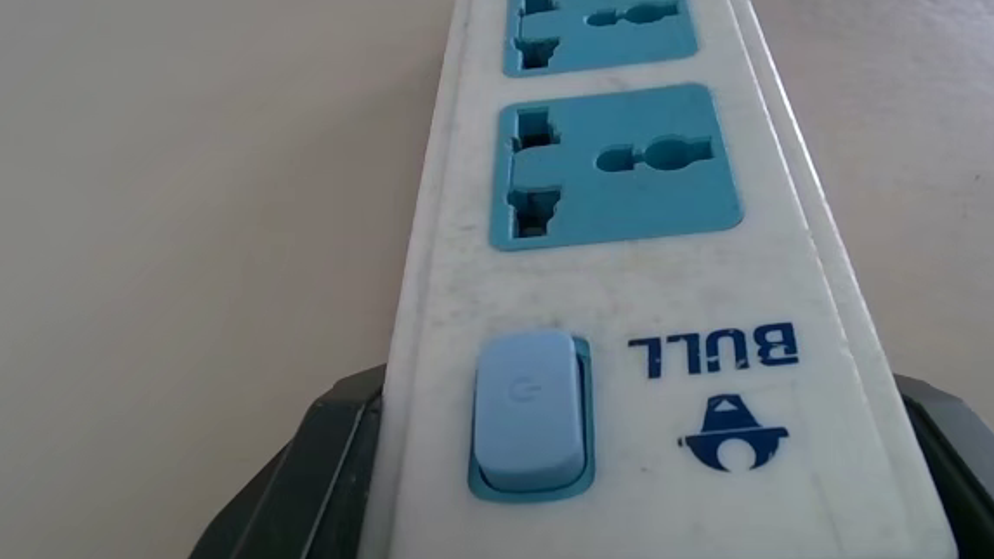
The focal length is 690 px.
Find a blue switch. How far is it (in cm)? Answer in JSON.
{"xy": [529, 440], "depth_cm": 6.7}
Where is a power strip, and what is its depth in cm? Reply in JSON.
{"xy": [649, 459], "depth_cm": 6.8}
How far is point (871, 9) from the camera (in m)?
0.171
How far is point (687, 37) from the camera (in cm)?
10.8
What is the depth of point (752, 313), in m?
0.075
